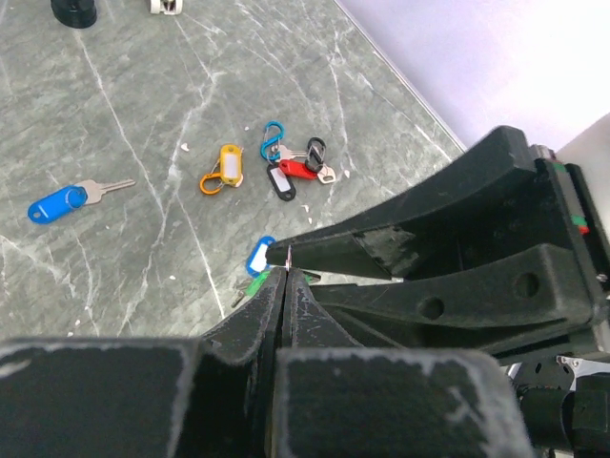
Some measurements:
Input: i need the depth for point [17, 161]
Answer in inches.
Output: 13.1 in, roughly.
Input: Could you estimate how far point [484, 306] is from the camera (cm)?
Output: 11.8 cm from the camera.
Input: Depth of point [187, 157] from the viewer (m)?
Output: Estimated at 0.396 m.
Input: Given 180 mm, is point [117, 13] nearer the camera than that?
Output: No
